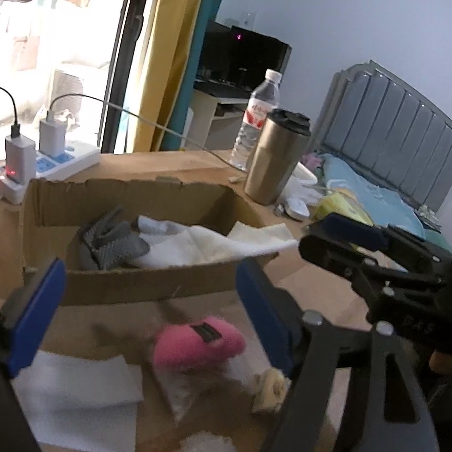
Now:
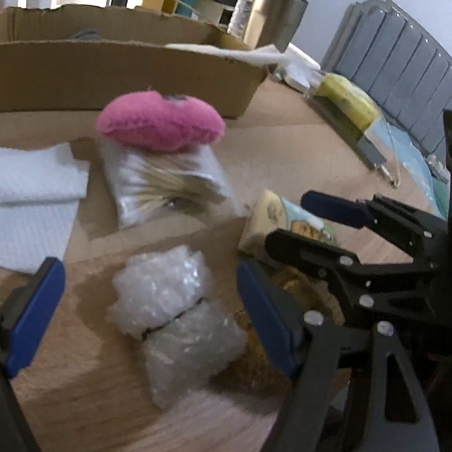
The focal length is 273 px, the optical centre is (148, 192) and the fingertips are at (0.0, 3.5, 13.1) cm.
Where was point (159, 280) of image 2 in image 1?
out of view
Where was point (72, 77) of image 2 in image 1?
[115, 290]
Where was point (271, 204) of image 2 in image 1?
[276, 382]
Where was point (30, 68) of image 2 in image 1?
[78, 288]
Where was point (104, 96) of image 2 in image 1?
[141, 296]
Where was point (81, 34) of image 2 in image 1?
[110, 222]
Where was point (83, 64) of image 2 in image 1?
[126, 284]
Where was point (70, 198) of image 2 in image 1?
[133, 402]
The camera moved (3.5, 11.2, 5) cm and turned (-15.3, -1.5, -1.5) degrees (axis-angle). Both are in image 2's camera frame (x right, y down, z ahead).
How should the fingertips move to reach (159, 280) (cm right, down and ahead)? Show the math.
Match in image 1: out of view, so can't triangulate
Depth by eye: about 11.0 cm
Right of the camera: about 0.5 cm
Down from the camera: about 3.7 cm
From the fingertips = (right, down, depth) - fingertips = (0.5, 3.7, 11.0) - (0.0, 3.5, 13.1) = (0.5, 0.2, -2.1) cm
Would the fingertips close on that exact spot? yes
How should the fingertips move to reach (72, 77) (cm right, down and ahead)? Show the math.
Match in image 1: (115, 290)
Lens distortion: too large to triangulate
Depth by eye: about 19.5 cm
Right of the camera: about -6.0 cm
Down from the camera: about -9.0 cm
From the fingertips = (right, down, depth) - fingertips = (-6.0, -9.0, 19.5) - (0.0, 3.5, 13.1) = (-6.0, -12.5, 6.4) cm
Would the fingertips close on that exact spot? no
